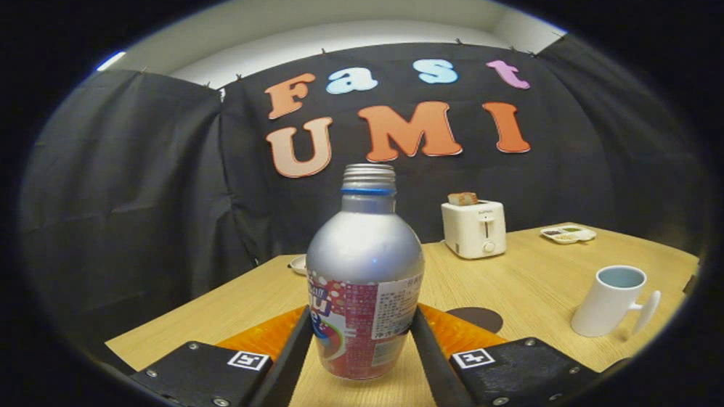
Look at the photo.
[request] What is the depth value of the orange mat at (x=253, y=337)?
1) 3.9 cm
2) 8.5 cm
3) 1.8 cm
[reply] 2) 8.5 cm
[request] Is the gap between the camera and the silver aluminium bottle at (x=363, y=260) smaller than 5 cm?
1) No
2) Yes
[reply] 1) No
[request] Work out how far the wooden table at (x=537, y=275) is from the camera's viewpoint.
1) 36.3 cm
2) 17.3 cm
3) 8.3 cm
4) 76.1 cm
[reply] 1) 36.3 cm
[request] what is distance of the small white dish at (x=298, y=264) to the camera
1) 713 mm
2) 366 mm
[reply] 1) 713 mm
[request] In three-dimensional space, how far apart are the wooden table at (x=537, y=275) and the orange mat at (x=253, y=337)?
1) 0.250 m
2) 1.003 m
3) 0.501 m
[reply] 3) 0.501 m
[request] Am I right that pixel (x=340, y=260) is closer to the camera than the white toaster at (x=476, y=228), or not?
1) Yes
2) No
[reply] 1) Yes
